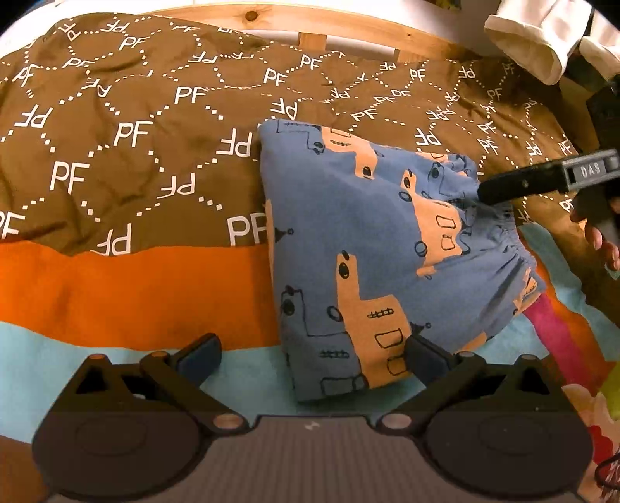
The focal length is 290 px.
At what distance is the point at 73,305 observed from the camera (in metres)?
0.126

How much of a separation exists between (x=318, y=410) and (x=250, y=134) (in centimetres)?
23.1

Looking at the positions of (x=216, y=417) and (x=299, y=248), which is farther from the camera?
(x=299, y=248)

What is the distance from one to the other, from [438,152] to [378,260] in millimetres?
180

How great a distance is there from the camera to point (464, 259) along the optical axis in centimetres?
17.9

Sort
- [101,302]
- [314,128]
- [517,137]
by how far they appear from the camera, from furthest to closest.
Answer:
[517,137] → [314,128] → [101,302]

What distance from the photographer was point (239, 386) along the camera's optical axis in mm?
131

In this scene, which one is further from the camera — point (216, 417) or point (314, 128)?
point (314, 128)

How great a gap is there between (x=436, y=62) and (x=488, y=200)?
0.381 meters

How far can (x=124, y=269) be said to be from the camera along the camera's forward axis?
15.8 cm

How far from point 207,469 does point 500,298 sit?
0.196m

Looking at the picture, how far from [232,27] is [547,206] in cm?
52.7

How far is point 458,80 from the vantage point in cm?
38.0

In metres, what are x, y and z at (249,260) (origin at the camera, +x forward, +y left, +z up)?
(0.183, 0.042, 0.005)

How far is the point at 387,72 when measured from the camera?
1.270 feet

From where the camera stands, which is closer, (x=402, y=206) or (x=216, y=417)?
(x=216, y=417)

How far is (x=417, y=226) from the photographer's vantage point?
0.175m

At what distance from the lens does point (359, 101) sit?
33.2 cm

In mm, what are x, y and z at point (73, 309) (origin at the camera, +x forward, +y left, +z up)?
(124, 142, -25)

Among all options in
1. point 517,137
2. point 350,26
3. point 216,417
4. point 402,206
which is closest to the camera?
point 216,417

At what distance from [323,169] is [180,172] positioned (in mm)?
127

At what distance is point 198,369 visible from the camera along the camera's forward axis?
0.111 meters

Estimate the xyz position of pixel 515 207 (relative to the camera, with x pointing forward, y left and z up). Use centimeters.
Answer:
(27.2, -23.6, 7.1)
